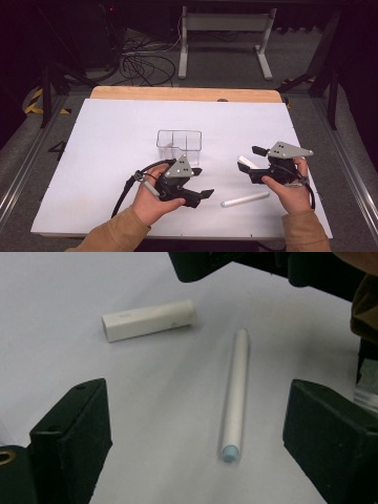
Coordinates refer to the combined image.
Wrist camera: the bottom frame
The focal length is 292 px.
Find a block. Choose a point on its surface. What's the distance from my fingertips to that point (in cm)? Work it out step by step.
Where the fingertips would meet: pixel (202, 418), depth ≈ 11.2 cm
Block: pixel (147, 317), depth ≈ 27.1 cm
Forward = object depth - fingertip depth = 27.1 - 11.2 = 15.9 cm
Right of the fingertips ≈ -3.7 cm
Down from the fingertips ≈ -9.0 cm
Total distance = √(forward² + right² + down²) = √(15.9² + (-3.7)² + (-9.0)²) = 18.6 cm
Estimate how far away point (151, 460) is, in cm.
20.7
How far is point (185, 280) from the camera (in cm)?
16.8
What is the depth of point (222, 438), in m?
0.224
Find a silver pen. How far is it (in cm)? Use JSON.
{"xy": [235, 396], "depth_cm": 23.9}
